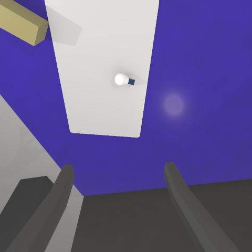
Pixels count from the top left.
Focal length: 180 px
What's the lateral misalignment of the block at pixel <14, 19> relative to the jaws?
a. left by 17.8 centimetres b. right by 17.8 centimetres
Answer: a
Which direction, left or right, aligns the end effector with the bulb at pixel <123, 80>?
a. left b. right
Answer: b
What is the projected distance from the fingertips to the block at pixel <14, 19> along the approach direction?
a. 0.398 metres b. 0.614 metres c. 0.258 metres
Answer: c
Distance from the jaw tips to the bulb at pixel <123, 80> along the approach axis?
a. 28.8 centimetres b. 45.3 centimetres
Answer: a
